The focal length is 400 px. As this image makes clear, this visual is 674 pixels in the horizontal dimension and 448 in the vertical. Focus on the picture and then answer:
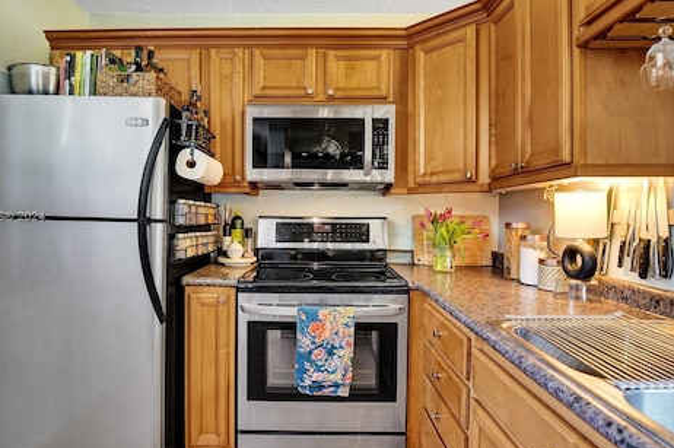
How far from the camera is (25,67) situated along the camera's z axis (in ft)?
5.63

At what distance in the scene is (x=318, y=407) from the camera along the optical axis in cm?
187

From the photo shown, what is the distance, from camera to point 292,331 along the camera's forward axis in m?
1.89

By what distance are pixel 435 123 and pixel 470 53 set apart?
0.38 m

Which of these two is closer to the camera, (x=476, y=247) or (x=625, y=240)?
(x=625, y=240)

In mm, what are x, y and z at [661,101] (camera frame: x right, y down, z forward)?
(1029, -391, 1311)

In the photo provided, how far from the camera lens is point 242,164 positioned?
2284mm

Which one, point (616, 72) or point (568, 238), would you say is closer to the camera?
point (616, 72)

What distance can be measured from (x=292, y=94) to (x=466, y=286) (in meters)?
1.37

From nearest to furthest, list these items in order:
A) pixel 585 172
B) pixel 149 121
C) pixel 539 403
pixel 539 403, pixel 585 172, pixel 149 121

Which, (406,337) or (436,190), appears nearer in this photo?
(406,337)

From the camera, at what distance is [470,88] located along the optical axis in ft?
6.92

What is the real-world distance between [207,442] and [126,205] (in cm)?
119

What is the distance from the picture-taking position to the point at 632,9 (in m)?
1.03

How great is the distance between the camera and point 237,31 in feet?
7.28

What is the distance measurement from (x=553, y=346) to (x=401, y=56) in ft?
5.76

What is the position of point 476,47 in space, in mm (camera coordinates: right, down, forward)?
(710, -907, 2080)

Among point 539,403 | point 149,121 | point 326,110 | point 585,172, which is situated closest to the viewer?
point 539,403

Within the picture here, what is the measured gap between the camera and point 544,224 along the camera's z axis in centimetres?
204

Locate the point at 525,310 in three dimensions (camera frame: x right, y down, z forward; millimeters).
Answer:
(639, 291, 1399)

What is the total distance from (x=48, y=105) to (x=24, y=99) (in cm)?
11

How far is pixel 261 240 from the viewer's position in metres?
2.47

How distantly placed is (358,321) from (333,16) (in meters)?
1.87
